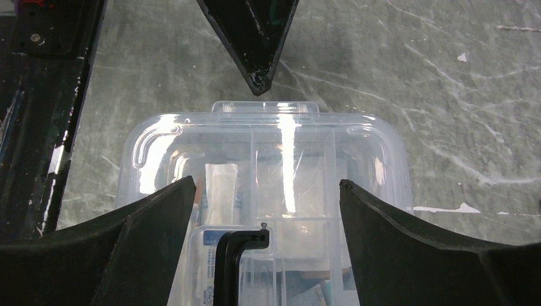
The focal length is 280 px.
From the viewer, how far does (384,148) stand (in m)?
0.162

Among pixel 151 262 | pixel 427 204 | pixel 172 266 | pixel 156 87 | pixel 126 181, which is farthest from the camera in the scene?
pixel 156 87

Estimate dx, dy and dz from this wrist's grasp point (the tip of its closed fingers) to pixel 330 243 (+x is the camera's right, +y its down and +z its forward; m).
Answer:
(0.036, 0.033, 0.006)

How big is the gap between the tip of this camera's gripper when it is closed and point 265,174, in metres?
0.016

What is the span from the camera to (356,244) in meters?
0.118

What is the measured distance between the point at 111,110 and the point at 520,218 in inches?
17.76

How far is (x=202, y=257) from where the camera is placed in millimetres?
159

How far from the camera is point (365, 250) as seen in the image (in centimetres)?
10.7

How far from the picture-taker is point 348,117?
0.169 metres

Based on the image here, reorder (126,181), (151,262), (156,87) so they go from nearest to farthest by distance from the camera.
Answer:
1. (151,262)
2. (126,181)
3. (156,87)

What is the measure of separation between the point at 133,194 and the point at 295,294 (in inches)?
6.21

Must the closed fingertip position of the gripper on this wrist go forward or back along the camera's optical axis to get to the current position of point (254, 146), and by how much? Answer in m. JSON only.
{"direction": "forward", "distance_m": 0.021}

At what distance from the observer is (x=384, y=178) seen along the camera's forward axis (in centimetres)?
15.8

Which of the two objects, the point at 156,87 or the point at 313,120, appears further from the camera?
the point at 156,87

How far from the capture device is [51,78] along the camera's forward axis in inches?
12.23

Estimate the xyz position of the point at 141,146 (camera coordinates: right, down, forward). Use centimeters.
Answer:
(-7.9, -0.3, 16.3)

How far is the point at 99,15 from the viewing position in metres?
0.333

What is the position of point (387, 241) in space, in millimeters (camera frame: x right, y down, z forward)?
(35, 28, 86)

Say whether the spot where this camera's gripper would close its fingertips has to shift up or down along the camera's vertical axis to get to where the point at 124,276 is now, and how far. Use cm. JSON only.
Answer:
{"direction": "down", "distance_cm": 2.0}

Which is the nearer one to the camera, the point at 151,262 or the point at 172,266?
the point at 151,262

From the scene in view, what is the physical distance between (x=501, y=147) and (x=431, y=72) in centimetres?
11.2

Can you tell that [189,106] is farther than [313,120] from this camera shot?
Yes

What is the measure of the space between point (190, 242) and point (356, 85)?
246mm

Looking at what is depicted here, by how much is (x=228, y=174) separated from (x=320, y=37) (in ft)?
0.755

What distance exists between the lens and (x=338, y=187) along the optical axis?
0.160 m

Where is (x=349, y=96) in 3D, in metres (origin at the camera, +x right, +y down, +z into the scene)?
(0.083, -0.062, 0.312)

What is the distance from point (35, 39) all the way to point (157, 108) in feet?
0.537
